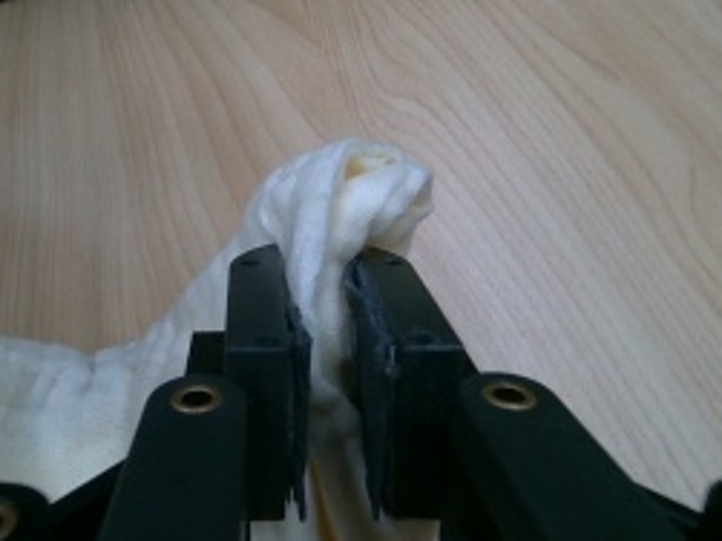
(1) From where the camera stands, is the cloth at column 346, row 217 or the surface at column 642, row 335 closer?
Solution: The cloth at column 346, row 217.
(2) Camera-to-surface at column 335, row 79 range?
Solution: 23.6 centimetres.
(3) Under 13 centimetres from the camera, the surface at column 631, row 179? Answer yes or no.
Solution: No.
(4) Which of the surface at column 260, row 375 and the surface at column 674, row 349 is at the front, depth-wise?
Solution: The surface at column 260, row 375.
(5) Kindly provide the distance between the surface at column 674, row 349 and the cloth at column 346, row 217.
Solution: 12.7 centimetres.
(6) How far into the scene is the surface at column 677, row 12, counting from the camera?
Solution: 25.8 centimetres.
